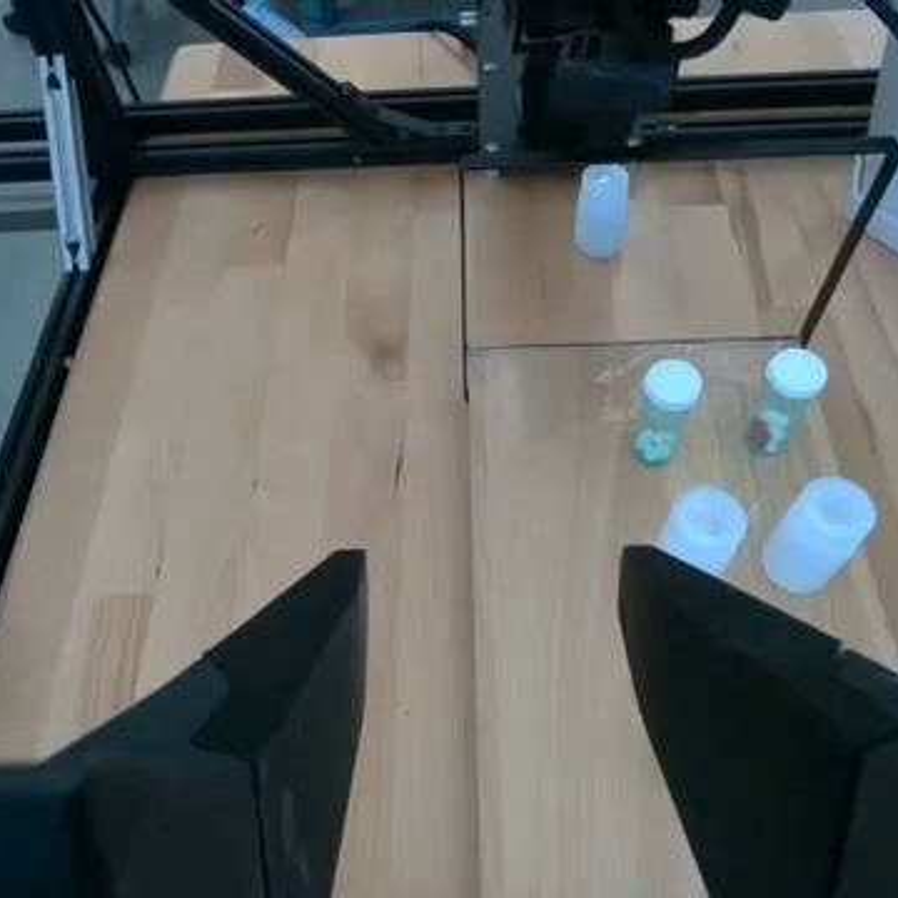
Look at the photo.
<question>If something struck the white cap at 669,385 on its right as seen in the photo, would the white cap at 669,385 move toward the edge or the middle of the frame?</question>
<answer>The middle.</answer>
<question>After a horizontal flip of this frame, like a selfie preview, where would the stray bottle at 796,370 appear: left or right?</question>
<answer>Left.</answer>
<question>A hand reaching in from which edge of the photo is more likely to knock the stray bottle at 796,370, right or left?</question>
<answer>Right.</answer>
